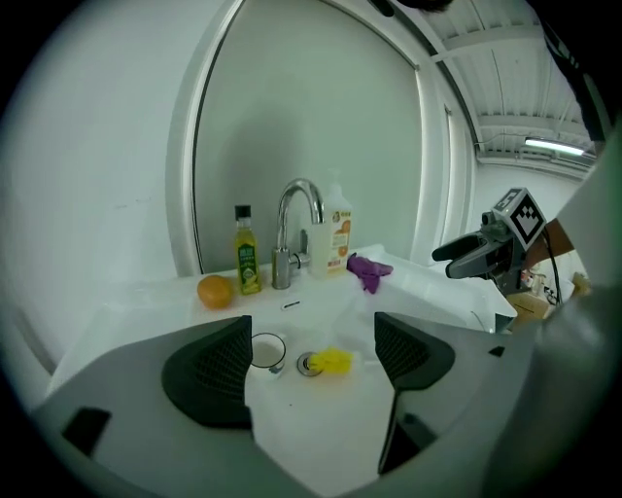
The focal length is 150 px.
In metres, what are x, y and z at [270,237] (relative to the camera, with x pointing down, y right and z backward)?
(-0.031, -0.159, -0.539)

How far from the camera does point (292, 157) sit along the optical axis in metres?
0.51

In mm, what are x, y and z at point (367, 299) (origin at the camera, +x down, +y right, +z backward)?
(180, 186, -466)

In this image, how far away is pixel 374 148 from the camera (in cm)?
70.7

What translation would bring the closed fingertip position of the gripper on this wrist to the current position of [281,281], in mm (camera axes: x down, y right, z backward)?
(35, -87, -245)

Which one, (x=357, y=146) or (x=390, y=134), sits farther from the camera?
(x=390, y=134)

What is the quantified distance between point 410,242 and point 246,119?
145.3cm

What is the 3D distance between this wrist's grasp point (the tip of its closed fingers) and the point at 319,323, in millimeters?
321

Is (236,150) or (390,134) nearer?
(236,150)

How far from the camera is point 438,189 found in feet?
3.30

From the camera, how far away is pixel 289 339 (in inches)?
13.04

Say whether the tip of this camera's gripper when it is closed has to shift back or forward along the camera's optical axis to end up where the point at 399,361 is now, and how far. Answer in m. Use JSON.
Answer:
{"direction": "back", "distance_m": 0.044}

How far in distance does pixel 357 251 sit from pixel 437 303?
33.6cm

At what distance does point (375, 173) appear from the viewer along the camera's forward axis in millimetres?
754

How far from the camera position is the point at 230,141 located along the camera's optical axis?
386 millimetres

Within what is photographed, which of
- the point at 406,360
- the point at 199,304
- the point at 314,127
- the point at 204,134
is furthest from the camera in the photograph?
the point at 314,127

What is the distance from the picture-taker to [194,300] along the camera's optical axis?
0.848 ft

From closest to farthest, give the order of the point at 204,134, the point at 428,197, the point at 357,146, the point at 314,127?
the point at 204,134 → the point at 314,127 → the point at 357,146 → the point at 428,197

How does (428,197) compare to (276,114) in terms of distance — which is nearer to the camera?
(276,114)

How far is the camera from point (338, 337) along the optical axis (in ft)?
1.23

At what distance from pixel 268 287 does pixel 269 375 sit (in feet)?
0.66

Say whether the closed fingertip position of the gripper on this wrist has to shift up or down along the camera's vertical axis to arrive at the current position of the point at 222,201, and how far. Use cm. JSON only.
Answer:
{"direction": "up", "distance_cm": 19.8}

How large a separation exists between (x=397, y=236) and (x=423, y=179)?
642 mm

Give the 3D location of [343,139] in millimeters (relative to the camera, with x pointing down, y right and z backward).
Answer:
(-502, 143, -596)

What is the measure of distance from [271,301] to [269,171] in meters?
0.43

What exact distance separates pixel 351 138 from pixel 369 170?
200 millimetres

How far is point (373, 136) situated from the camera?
685 millimetres
